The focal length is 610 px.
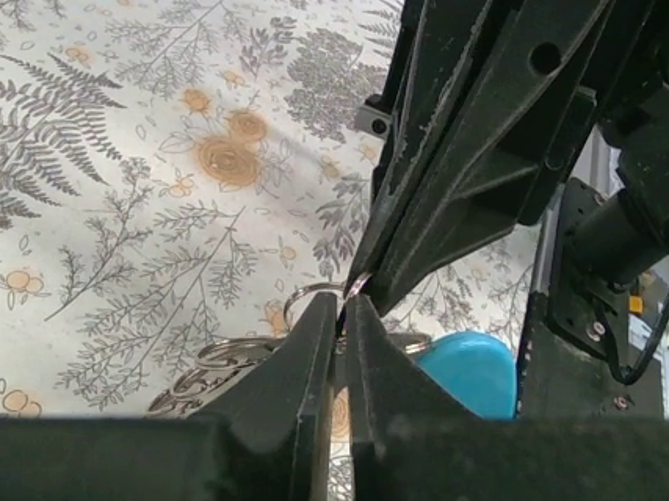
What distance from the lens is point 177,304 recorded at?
0.32 meters

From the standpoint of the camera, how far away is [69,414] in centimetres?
28.2

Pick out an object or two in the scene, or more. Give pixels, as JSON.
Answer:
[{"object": "thin metal ring", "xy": [293, 299]}]

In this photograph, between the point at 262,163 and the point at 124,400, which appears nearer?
the point at 124,400

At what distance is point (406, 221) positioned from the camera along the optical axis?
0.507 ft

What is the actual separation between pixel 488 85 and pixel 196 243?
0.23 meters

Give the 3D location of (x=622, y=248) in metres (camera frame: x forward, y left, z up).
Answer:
(0.462, -0.223, 0.002)

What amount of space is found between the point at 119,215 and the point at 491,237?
0.22m

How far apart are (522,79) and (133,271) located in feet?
0.77

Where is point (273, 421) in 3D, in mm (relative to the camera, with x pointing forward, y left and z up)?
(75, 7, -21)

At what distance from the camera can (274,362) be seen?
100 millimetres

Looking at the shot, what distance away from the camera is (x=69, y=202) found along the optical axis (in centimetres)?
33.2

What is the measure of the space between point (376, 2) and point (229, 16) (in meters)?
0.20

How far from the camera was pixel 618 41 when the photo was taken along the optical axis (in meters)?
0.19

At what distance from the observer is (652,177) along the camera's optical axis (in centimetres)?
41.5

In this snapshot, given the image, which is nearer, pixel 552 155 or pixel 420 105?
pixel 420 105

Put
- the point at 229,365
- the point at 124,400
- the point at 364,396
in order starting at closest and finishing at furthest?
the point at 364,396, the point at 124,400, the point at 229,365

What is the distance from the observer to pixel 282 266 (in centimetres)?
37.0
